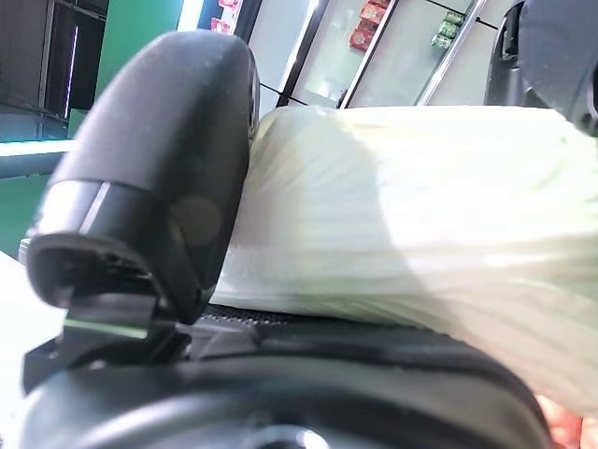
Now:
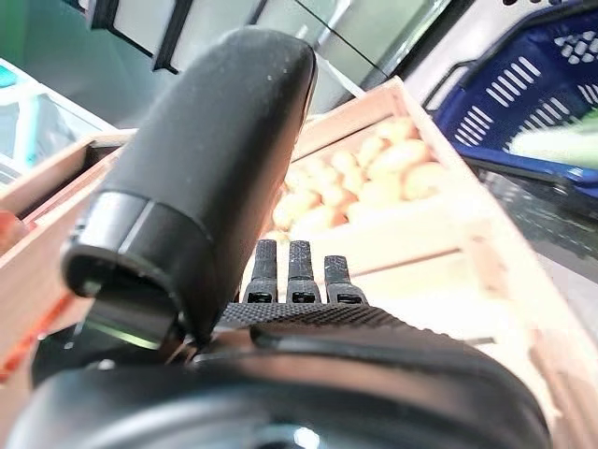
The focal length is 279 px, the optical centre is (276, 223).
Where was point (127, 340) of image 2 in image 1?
moved
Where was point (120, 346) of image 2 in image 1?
on the gripper
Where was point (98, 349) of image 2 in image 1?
on the gripper
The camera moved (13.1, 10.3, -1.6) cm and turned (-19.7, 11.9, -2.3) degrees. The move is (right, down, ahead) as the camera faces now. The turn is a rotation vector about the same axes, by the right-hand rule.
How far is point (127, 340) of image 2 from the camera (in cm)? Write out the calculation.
Match in image 1: it moved, so can't triangulate
Estimated depth ≈ 4.9 cm
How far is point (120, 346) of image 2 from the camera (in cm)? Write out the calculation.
Match in image 1: it moves with the camera, so can't triangulate
Estimated depth ≈ 4.9 cm
